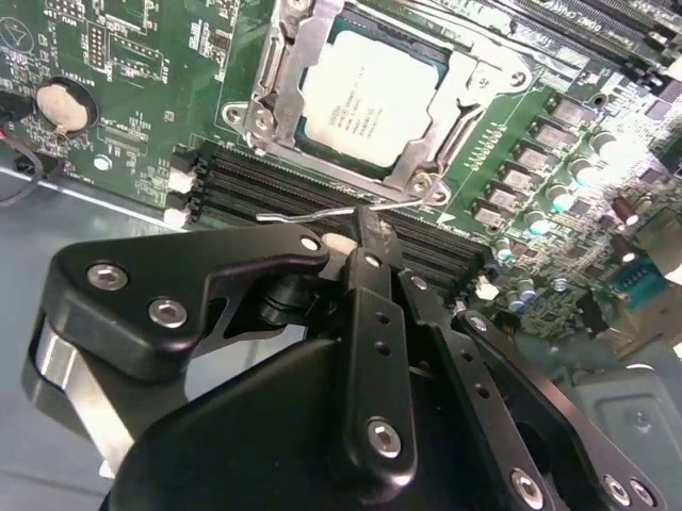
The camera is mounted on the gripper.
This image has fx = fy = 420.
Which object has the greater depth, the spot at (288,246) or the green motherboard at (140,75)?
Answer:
The more distant is the green motherboard at (140,75).
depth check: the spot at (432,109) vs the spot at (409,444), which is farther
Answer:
The farther one is the spot at (432,109).
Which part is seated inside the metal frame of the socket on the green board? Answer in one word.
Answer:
Processor
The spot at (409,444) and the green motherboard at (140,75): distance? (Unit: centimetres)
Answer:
Approximately 16.9 cm.
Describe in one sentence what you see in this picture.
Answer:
A black robotic hand with metal screws reaches over a green computer circuit board with a processor in its socket and black memory slots.
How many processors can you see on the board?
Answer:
Just one
